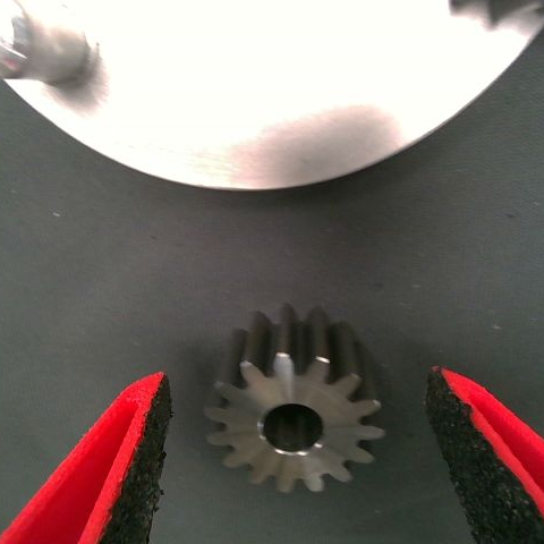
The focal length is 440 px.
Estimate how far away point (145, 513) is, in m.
0.077
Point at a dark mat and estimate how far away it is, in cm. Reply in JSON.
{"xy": [31, 305], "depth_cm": 12.4}
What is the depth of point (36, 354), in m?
0.131
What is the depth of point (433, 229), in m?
0.106
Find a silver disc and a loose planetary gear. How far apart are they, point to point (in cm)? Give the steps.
Silver disc: pixel (270, 92), depth ≈ 9.0 cm
Loose planetary gear: pixel (292, 417), depth ≈ 10.9 cm
Offset in the image plane ≈ 7.4 cm
Depth offset = 10.9 - 9.0 = 1.9 cm
Total distance = sqrt(offset in the image plane^2 + depth offset^2) = sqrt(7.4^2 + 1.9^2) = 7.6 cm
